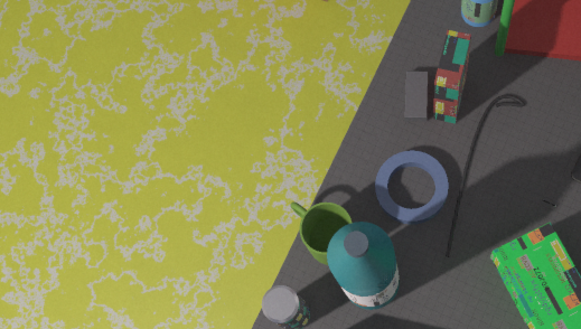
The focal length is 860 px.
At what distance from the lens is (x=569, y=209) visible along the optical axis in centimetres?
132.0

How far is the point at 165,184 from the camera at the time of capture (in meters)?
2.441

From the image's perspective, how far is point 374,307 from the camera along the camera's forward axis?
4.247ft

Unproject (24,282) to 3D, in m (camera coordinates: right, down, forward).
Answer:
(-0.728, 0.324, 2.422)

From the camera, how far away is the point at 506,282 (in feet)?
4.196

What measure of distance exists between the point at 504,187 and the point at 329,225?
11.16 inches

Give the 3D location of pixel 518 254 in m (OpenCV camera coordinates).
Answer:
(0.337, 0.133, 1.253)

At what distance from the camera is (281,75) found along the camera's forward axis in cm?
248.1

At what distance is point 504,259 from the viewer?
125.4 centimetres

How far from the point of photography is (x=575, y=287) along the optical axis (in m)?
1.227

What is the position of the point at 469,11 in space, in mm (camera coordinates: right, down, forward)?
(291, -249, 1388)

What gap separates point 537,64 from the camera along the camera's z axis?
1.393 m

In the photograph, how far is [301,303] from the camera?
4.075 feet
